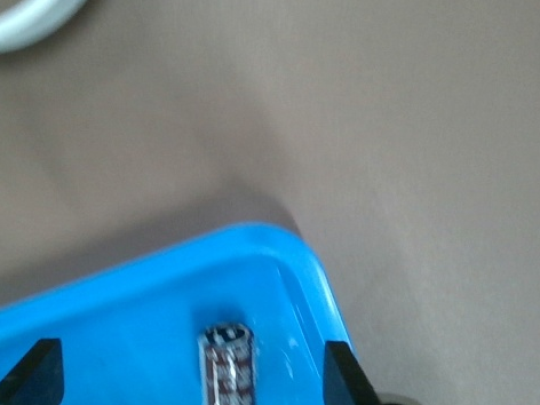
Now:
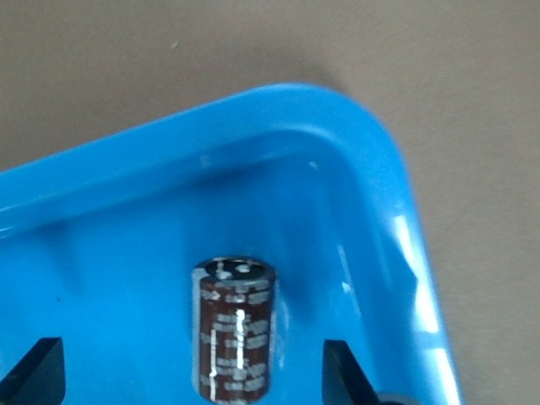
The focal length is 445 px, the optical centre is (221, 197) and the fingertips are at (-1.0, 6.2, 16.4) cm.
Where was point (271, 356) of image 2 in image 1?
[255, 391]
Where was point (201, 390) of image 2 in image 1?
out of view
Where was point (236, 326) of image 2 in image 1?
[229, 373]
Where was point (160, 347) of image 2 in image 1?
[178, 389]
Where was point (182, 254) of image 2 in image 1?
[189, 328]
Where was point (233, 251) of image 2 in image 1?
[224, 323]
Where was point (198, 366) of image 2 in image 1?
[207, 401]
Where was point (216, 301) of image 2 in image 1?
[215, 357]
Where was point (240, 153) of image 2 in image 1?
[221, 265]
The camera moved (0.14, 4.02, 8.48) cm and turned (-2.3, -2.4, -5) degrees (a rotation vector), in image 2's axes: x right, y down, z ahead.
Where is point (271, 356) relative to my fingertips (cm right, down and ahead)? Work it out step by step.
Same point in image 1: (255, 391)
Lens distortion: small, but the parallax is too slight for a reliable depth
Depth by eye ≈ 16.3 cm
Right of the camera = (x - centre x) × depth / focal length = (271 - 221) × 16.3 / 445 = 1.8 cm
Down from the camera = (y - centre y) × depth / focal length = (356 - 197) × 16.3 / 445 = 5.8 cm
Offset = (right, down, depth) - fingertips = (1.8, 5.8, 16.3) - (-1.0, 6.2, 16.4) = (2.8, -0.4, -0.1) cm
Between the fingers? maybe
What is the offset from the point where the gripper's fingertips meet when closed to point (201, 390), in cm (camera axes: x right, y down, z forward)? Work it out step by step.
Same point in image 1: out of view, so can't triangulate
Depth by eye ≈ 16.0 cm
Right of the camera = (x - centre x) × depth / focal length = (201 - 221) × 16.0 / 445 = -0.7 cm
Down from the camera = (y - centre y) × depth / focal length = (390 - 197) × 16.0 / 445 = 6.9 cm
Offset = (right, down, depth) - fingertips = (-0.7, 6.9, 16.0) - (-1.0, 6.2, 16.4) = (0.3, 0.7, -0.4) cm
Between the fingers? yes
